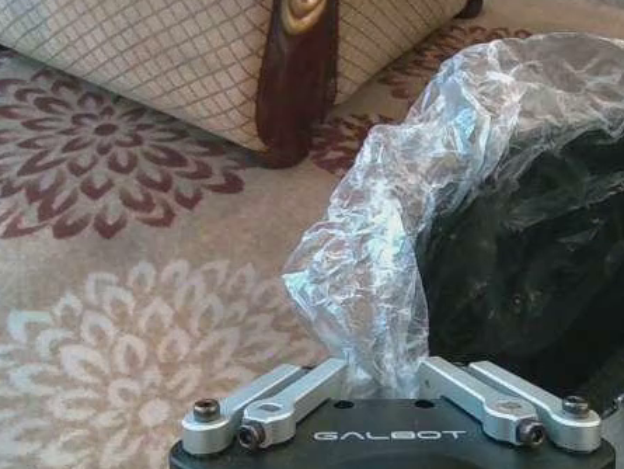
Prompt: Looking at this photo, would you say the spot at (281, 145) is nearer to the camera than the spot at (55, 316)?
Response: No

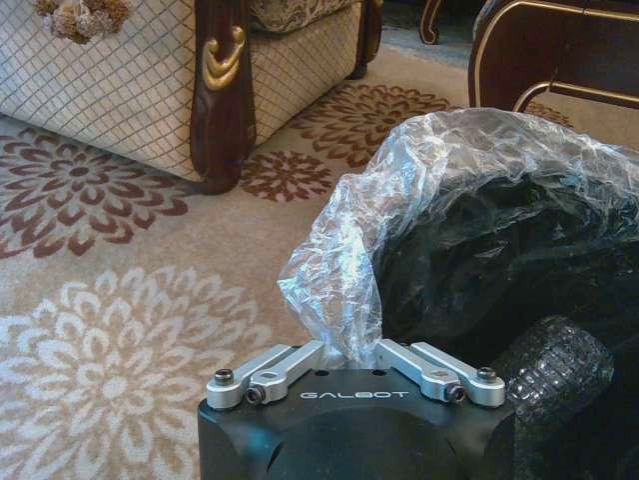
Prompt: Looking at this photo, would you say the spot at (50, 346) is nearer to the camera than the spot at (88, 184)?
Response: Yes

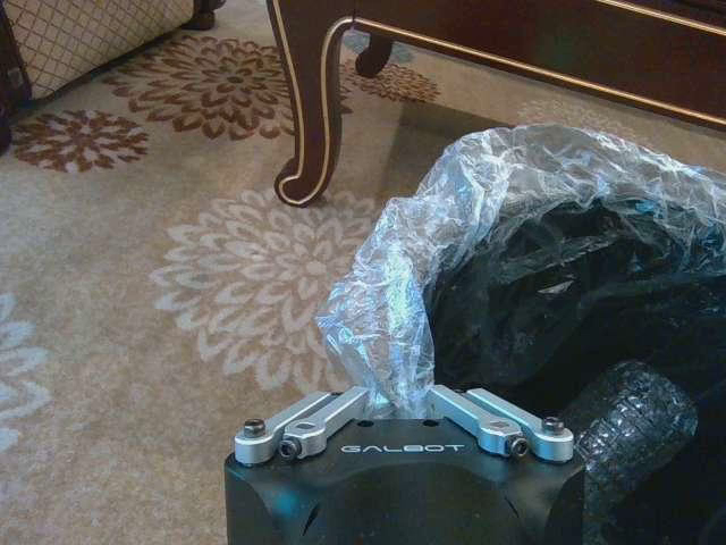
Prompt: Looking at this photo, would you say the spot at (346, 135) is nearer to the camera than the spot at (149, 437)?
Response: No

